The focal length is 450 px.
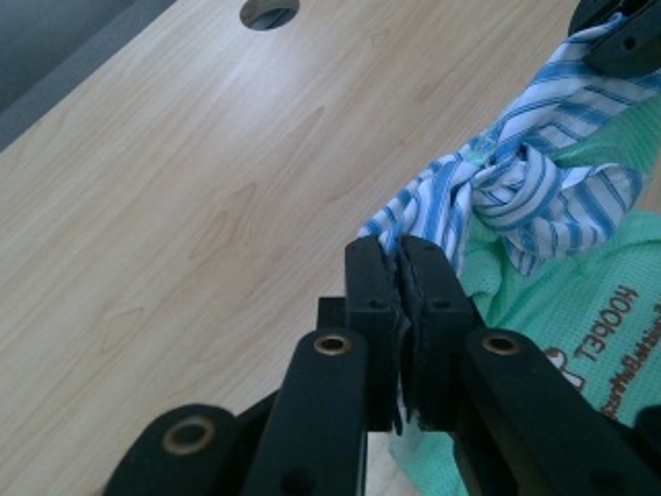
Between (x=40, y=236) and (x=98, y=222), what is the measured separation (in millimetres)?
39

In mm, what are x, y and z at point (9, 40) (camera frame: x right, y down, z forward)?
(-931, -603, 1318)

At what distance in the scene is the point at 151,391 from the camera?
0.23m

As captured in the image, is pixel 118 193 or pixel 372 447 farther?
pixel 118 193

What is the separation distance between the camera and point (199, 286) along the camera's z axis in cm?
25.5

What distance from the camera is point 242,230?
0.27 m

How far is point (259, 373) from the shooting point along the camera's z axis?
22.8 centimetres

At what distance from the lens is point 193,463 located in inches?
2.06

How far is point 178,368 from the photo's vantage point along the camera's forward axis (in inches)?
9.30

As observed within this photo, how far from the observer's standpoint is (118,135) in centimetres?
31.9

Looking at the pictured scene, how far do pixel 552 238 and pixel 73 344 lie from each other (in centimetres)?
24.9

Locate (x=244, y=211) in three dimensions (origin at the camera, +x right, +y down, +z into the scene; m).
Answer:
(-0.052, -0.022, 0.273)

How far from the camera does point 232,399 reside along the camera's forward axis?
225mm

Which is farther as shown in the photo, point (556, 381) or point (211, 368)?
point (211, 368)

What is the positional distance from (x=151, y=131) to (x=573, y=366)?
0.29m

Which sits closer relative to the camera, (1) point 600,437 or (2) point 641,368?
(1) point 600,437

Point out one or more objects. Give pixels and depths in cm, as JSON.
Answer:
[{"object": "striped collar", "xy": [533, 164], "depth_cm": 10.3}]

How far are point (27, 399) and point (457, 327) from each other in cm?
25.7
